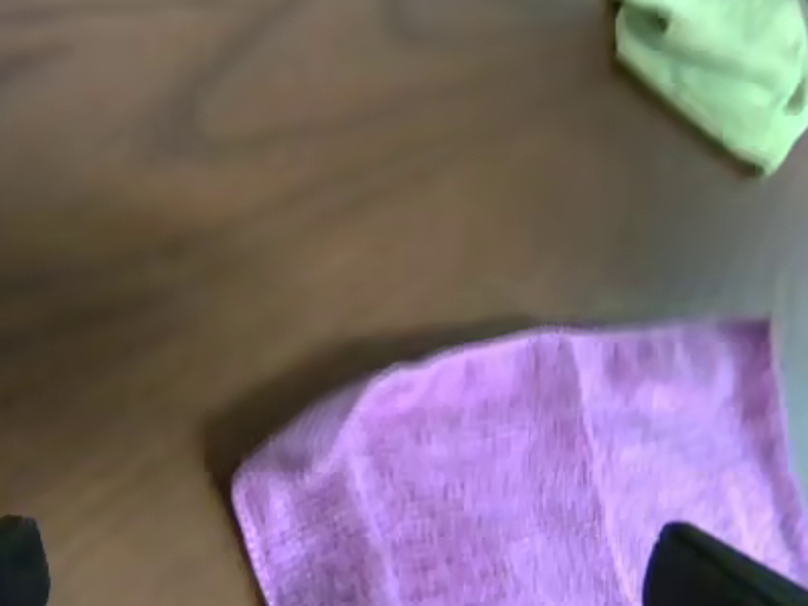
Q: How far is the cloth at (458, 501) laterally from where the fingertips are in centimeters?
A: right by 4.2
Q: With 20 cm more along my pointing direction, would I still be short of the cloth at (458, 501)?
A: nope
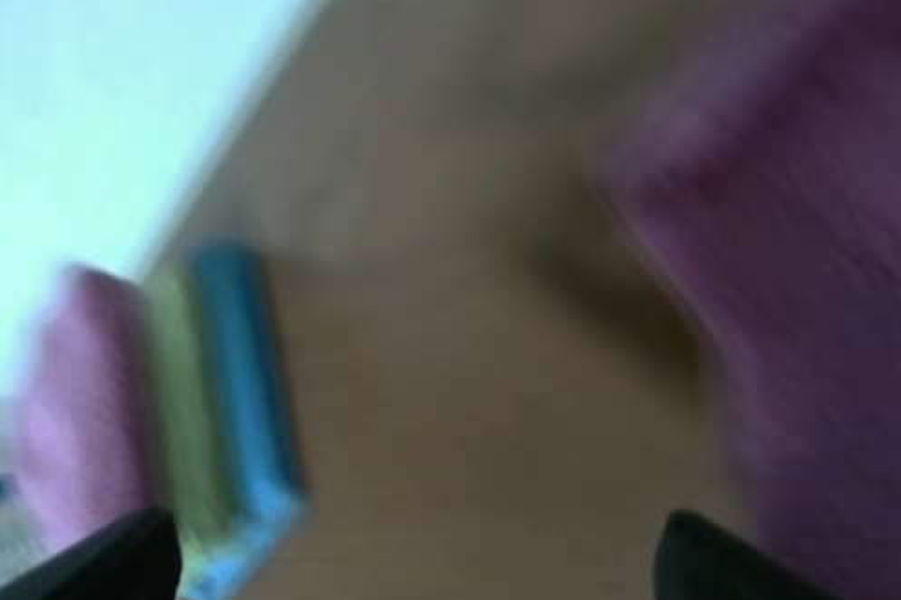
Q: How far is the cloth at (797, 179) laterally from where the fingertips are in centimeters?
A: right by 6.4
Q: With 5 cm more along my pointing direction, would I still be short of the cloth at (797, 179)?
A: nope
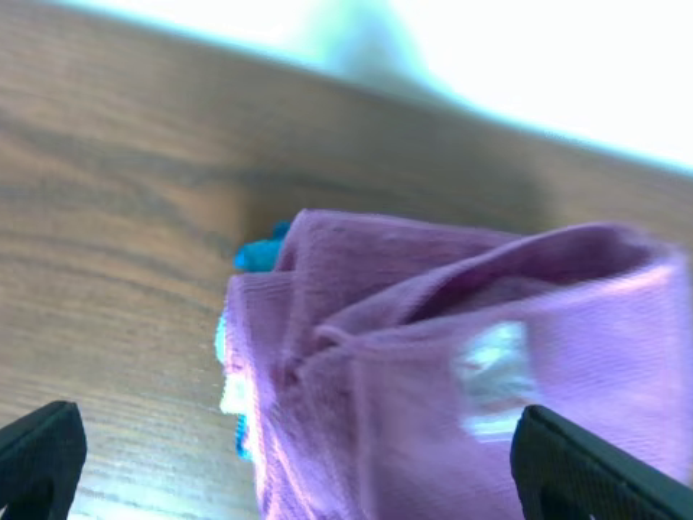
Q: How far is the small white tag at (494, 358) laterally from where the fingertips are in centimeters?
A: right by 6.2
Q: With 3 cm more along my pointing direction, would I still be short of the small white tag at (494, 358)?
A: yep
